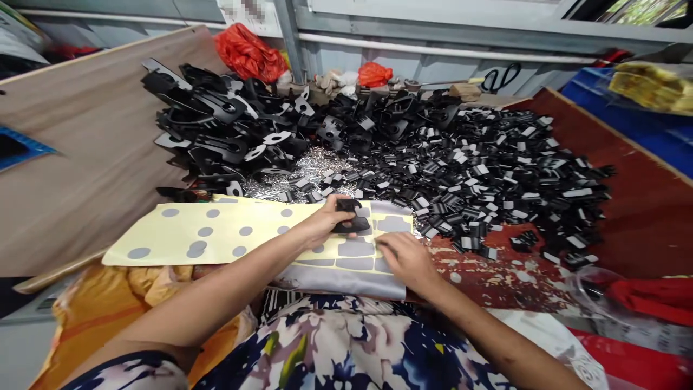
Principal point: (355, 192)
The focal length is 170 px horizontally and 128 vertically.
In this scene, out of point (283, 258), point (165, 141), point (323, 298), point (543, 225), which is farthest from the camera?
point (543, 225)

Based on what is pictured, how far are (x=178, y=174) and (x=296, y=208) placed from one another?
1.075 ft

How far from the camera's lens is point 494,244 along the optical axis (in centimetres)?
41.4

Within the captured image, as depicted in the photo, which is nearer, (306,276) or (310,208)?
(306,276)

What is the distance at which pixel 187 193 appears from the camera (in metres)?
0.45

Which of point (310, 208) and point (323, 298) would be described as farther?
point (310, 208)

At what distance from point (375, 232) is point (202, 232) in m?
0.38

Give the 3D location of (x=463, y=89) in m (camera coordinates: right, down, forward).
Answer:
(0.385, -0.491, 0.607)

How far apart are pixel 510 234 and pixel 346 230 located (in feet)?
1.41

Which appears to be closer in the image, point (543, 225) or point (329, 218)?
point (329, 218)

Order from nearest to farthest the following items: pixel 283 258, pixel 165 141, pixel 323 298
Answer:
1. pixel 283 258
2. pixel 323 298
3. pixel 165 141

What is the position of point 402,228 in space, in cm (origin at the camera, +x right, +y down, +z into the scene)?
(10.9, 11.1, 39.7)

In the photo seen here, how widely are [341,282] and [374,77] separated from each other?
810 millimetres

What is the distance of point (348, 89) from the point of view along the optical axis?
615 mm

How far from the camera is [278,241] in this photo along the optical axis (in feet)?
0.84

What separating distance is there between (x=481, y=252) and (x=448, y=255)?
7.4cm

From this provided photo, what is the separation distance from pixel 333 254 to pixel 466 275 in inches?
11.78

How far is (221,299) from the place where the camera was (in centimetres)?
21.3

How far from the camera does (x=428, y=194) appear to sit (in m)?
0.42

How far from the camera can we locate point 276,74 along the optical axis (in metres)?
0.61

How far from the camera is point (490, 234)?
0.42m

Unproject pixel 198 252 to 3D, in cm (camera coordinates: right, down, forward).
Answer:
(-31.7, 15.9, 34.1)

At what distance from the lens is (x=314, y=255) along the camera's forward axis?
357mm
